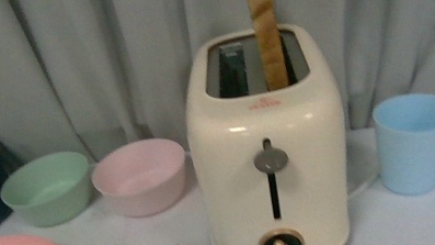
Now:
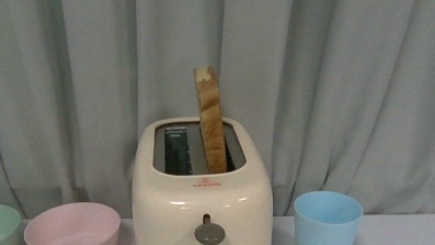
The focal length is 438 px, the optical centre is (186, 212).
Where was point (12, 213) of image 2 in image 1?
[80, 159]
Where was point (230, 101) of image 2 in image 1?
[290, 3]
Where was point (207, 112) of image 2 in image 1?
[259, 20]
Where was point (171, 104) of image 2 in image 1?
[224, 20]
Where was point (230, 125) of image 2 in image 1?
[292, 32]
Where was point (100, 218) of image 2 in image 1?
[164, 153]
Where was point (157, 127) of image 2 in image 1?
[210, 48]
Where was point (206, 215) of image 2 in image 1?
[266, 140]
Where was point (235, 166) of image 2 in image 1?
[297, 79]
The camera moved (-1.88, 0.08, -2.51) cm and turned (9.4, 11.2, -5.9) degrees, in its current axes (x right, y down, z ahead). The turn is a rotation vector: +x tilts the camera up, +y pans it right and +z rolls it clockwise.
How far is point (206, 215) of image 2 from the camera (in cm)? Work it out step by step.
Match in image 1: (266, 140)
Lens distortion: small
Without the rotation = (266, 140) rotated by (-9.4, -11.2, 5.9) degrees = (182, 217)
Shift in x = 182 - 206 = -24 px
Pixels from centre = 182 - 186 = -4 px
Depth = (focal length * move right - pixels from centre * move ahead) / shift = (438 * (-1.88) - (-4) * (-2.51)) / (-24) = (-823.44 - 10.04) / (-24) = -833.48 / (-24) = 34.7 cm
